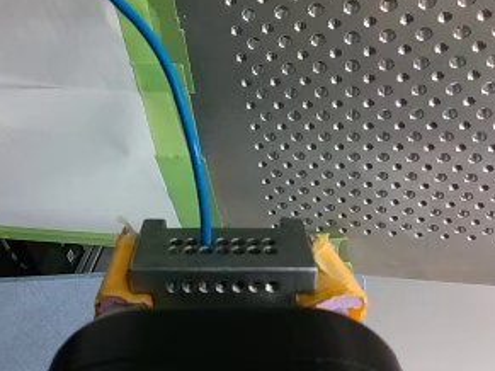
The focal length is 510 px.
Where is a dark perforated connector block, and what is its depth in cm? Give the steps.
Pixel: (252, 271)
Endpoints: (131, 262), (313, 262)
Size in the image = 313 - 131 = 182 px
True size: about 4.0 cm
Depth = focal length * true size / size in the image = 510 * 4.0 / 182 = 11.2 cm
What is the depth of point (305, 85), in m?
0.344
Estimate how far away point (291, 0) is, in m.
0.301
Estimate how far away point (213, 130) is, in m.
0.394
